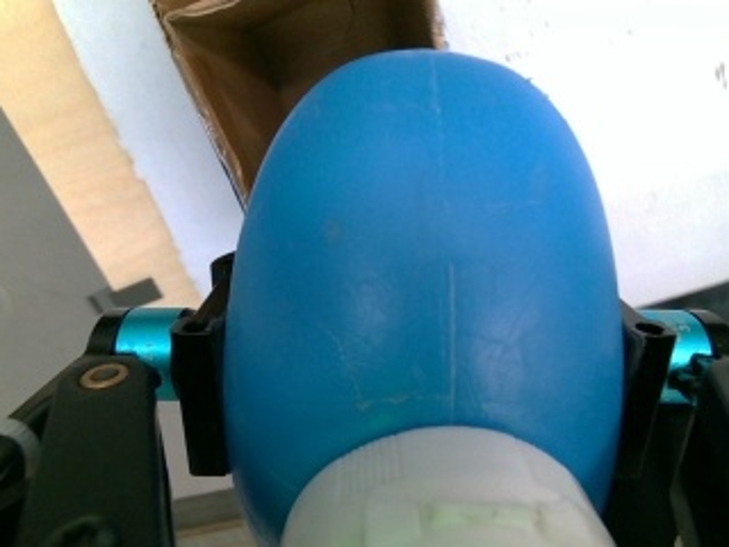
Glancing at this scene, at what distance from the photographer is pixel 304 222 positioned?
74 mm

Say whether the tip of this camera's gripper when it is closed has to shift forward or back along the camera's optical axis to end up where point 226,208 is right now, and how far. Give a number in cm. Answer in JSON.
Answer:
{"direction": "forward", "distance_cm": 28.8}

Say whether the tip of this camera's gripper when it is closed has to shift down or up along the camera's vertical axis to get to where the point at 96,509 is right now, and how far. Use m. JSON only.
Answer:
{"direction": "down", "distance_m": 0.017}

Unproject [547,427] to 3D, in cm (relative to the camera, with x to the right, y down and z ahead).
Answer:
(2.5, 2.1, 6.8)

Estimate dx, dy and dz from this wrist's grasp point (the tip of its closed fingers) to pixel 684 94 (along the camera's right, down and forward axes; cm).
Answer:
(21.5, -13.2, 23.1)

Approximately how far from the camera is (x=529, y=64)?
0.338 metres

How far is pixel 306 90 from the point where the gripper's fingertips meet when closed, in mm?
276

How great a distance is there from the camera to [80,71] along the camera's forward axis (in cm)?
36.8

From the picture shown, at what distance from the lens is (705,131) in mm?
354

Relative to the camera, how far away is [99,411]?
2.56 inches

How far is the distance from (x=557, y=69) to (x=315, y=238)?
0.329 m

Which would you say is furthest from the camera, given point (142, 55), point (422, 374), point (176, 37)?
point (142, 55)

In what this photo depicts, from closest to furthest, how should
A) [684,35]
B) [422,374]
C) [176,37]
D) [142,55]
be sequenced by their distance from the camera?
[422,374] → [176,37] → [684,35] → [142,55]

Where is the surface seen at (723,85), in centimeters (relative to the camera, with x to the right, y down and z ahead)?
(24.7, -13.0, 34.2)

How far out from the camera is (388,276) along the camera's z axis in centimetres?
6.9

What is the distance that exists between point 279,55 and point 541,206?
1.028 ft

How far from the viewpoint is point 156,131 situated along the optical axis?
381 mm

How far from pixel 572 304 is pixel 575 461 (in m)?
0.022

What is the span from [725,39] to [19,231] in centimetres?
66.8

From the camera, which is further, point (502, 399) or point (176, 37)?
point (176, 37)

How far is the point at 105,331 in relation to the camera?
0.288ft

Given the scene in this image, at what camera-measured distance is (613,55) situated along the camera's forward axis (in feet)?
1.101

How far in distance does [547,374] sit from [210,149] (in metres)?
0.365

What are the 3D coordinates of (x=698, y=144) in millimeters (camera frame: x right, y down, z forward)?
(240, -93, 357)

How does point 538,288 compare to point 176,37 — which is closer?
point 538,288

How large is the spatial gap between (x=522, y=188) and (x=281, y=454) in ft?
0.171

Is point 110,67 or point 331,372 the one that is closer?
point 331,372
